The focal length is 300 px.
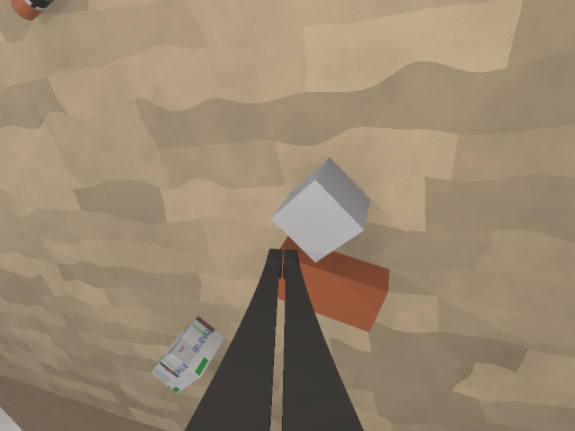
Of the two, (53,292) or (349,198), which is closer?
(349,198)

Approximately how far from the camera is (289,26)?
0.174 meters

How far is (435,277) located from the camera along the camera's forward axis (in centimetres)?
22.0

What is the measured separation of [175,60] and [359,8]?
123 millimetres

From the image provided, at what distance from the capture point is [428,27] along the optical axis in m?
0.154

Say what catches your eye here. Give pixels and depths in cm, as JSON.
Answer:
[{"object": "block", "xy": [341, 286], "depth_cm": 21.9}, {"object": "box", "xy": [188, 356], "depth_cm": 30.3}]

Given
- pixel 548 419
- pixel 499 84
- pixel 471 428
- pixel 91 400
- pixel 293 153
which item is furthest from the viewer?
pixel 91 400

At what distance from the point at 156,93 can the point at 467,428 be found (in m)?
0.397

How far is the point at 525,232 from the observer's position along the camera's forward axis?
18.6cm

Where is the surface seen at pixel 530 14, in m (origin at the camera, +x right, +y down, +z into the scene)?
(0.112, -0.093, 0.140)

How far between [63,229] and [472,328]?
1.359ft

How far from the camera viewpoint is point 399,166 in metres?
0.191

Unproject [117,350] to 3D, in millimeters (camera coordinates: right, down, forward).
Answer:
(-249, 198, 442)

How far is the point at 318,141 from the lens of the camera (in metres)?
0.200

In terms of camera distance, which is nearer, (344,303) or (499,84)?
(499,84)

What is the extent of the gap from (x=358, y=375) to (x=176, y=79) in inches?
12.02

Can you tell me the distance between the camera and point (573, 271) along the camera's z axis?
0.188 metres

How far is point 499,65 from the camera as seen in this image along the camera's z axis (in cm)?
15.2
